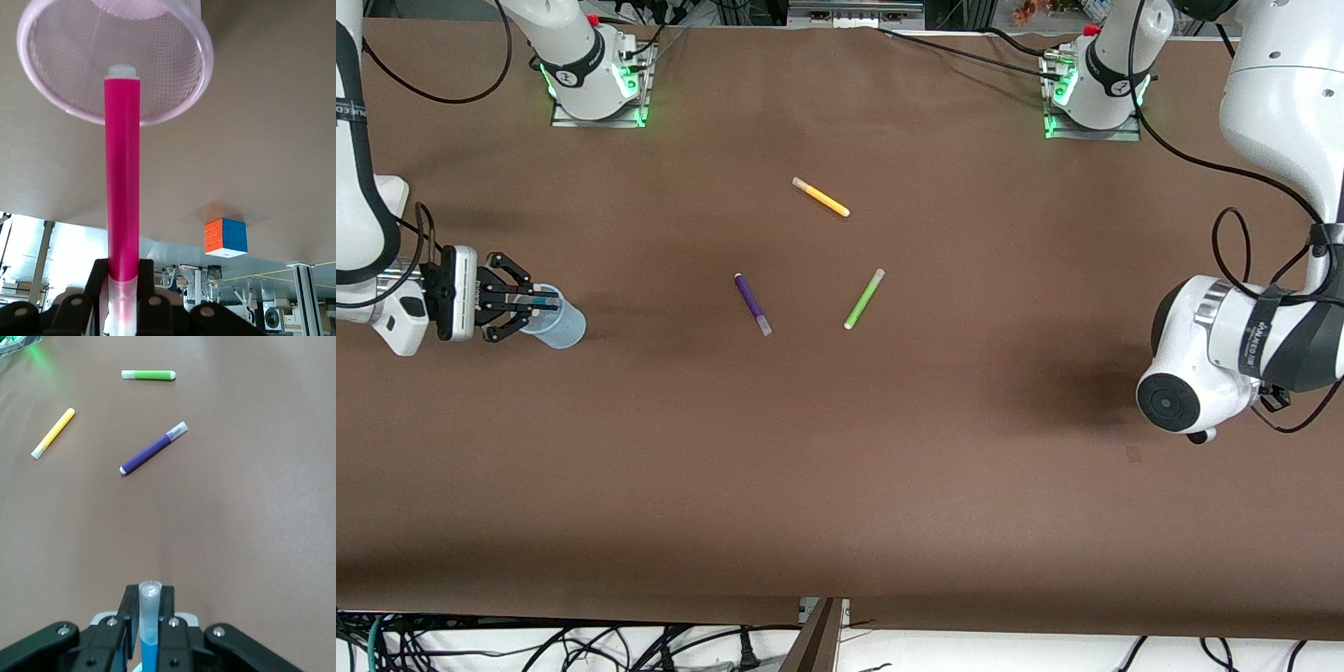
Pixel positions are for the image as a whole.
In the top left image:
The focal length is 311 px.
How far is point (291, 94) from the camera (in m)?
0.279
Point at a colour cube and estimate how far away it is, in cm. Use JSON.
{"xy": [225, 238], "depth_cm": 58.4}
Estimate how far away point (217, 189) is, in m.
0.482
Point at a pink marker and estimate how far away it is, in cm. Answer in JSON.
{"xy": [123, 181], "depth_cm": 12.9}
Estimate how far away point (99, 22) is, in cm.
18.8
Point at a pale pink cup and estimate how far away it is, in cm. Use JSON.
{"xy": [68, 46], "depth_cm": 16.7}
